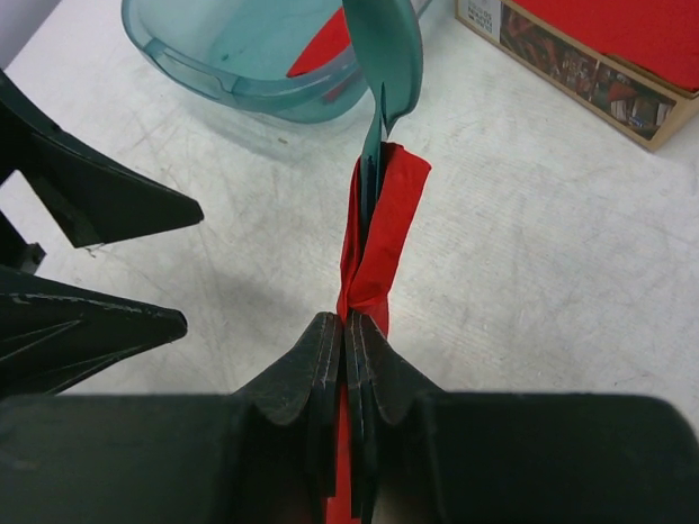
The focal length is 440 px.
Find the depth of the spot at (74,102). 0.482 metres.
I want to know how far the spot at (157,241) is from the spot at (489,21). 0.345 metres.
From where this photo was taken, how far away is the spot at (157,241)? 0.401 metres.
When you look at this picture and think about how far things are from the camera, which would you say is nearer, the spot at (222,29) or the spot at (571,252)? The spot at (571,252).
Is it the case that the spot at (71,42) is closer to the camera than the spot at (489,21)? No.
